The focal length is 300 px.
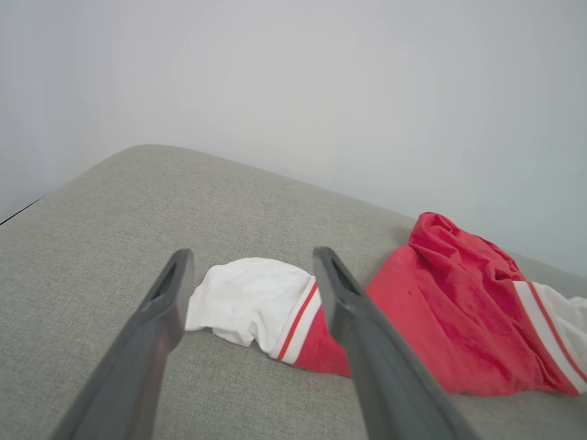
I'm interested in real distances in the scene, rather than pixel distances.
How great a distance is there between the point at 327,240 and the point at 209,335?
179mm

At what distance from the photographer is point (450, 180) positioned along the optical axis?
2.142ft

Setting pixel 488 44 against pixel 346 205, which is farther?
pixel 488 44

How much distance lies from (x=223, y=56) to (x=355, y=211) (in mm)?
370

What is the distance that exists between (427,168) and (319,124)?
0.778ft

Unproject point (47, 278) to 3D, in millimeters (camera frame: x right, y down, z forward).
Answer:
(-205, 50, 226)

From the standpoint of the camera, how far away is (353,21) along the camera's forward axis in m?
0.498

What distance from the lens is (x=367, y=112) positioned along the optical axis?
0.580 meters

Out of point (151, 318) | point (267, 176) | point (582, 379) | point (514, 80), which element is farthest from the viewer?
point (514, 80)

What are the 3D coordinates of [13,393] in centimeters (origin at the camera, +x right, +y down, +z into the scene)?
(-17.8, 11.2, 16.7)

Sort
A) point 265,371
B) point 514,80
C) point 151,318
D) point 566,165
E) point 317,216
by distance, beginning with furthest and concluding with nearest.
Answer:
point 566,165 → point 514,80 → point 317,216 → point 265,371 → point 151,318

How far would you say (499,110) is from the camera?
0.573 m

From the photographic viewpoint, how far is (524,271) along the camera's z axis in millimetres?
435

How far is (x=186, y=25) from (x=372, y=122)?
1.259 feet

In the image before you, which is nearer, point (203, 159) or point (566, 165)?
point (203, 159)

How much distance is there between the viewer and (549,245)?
0.732 meters

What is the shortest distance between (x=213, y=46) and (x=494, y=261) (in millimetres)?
537

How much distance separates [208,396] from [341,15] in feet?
1.838

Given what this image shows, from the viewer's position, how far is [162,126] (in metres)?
0.611

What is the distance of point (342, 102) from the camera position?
1.871ft

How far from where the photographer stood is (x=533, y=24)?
1.627 ft

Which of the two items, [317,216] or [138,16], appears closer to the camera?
[317,216]

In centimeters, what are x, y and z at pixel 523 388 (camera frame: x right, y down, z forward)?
(18.5, 13.6, 26.0)
